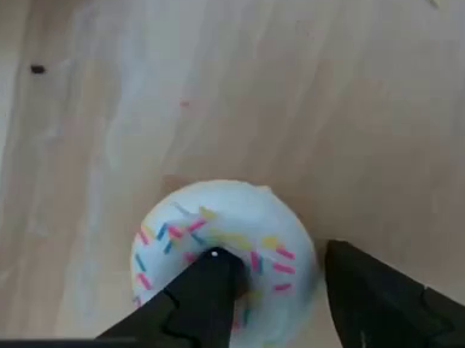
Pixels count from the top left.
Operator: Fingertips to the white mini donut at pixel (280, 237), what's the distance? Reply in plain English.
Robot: The straight-line distance between the gripper tips and the white mini donut at pixel (280, 237) is 0.012 metres.
